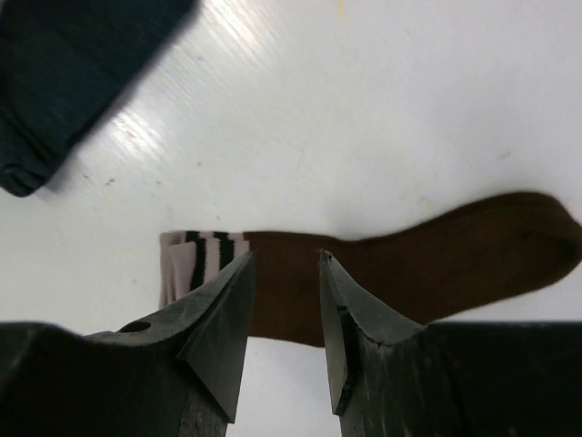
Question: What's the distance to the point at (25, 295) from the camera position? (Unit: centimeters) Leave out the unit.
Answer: 26.4

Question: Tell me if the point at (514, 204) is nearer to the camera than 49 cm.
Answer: Yes.

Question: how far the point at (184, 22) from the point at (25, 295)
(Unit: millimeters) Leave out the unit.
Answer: 227

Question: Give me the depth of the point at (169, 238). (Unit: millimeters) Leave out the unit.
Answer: 249

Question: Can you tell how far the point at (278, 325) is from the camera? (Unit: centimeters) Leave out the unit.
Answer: 27.0

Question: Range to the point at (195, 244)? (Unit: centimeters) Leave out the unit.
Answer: 24.5

